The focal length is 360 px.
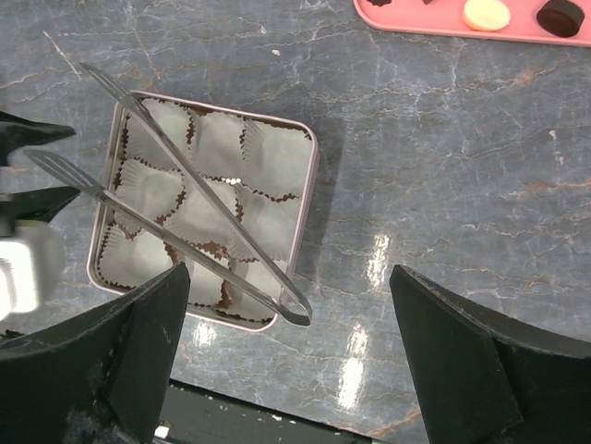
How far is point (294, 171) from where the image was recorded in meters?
0.325

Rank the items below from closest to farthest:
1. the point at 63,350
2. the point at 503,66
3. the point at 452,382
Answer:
the point at 63,350, the point at 452,382, the point at 503,66

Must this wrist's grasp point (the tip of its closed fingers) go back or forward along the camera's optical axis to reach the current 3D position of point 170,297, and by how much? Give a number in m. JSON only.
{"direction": "back", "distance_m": 0.021}

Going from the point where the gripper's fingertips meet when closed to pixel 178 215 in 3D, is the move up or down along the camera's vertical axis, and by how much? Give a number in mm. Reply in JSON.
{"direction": "up", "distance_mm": 28}

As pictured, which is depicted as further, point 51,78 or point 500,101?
point 51,78

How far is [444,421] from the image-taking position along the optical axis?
0.324ft

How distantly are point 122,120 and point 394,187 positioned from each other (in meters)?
0.261

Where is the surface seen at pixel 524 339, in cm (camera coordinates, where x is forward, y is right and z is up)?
(7.3, 4.7, -2.4)

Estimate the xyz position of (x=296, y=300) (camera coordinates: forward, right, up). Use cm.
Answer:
(34.2, 0.3, -7.3)

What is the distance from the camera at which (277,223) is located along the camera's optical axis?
330mm

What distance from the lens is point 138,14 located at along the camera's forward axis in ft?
1.203

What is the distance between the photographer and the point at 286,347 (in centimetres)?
36.4

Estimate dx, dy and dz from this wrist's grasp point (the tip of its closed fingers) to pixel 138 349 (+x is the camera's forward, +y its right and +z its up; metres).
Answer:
(-0.048, -0.042, -0.015)

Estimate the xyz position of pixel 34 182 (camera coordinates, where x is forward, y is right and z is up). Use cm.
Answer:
(39.2, -28.5, 4.4)

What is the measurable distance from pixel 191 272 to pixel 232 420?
0.537ft

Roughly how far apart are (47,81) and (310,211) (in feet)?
1.037

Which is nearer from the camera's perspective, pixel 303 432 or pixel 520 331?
pixel 520 331

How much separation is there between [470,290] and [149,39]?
0.404 metres

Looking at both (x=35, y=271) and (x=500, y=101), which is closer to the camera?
(x=35, y=271)

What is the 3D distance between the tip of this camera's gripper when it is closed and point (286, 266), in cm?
17.8

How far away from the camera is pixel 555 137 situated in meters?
0.321

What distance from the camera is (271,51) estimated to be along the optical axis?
35.0 cm

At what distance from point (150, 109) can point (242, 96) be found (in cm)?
8.9

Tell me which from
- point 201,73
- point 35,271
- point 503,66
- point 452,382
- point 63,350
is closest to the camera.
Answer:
point 63,350

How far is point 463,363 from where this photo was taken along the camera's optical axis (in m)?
0.088

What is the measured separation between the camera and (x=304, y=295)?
359 millimetres

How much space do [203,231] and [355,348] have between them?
186mm
